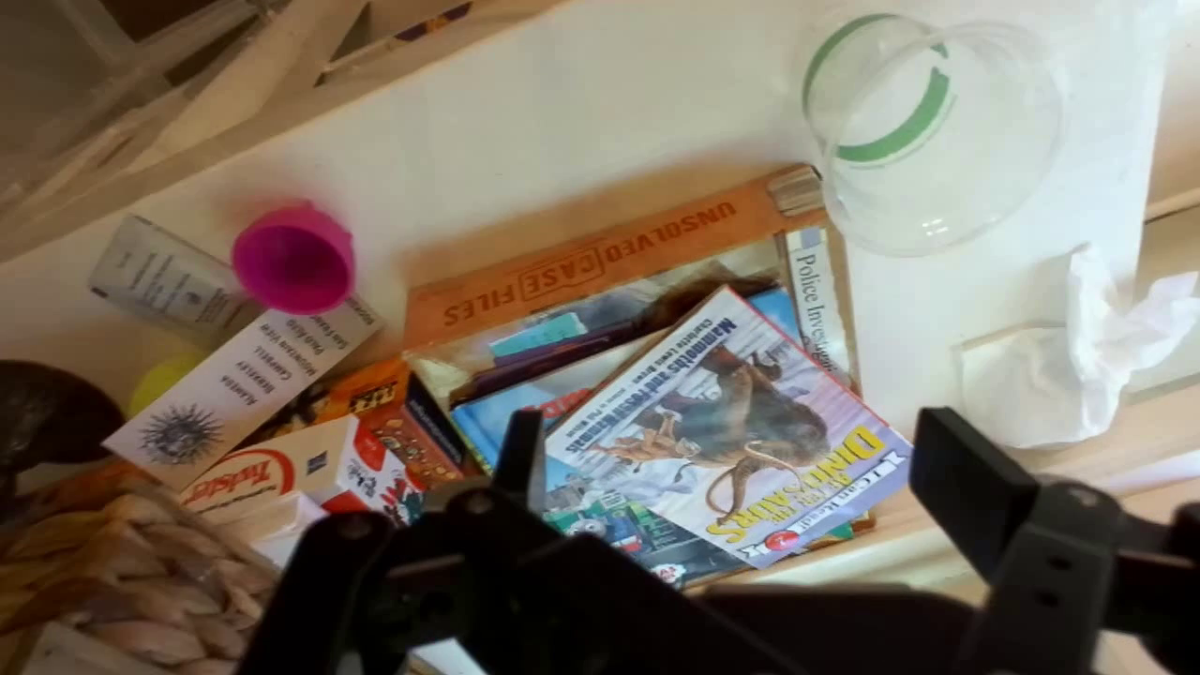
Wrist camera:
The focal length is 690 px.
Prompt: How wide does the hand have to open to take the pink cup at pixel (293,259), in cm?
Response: 6.1 centimetres

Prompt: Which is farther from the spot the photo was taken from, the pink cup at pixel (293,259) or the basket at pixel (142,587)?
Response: the pink cup

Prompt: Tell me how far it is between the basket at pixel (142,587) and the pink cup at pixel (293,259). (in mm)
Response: 177 millimetres

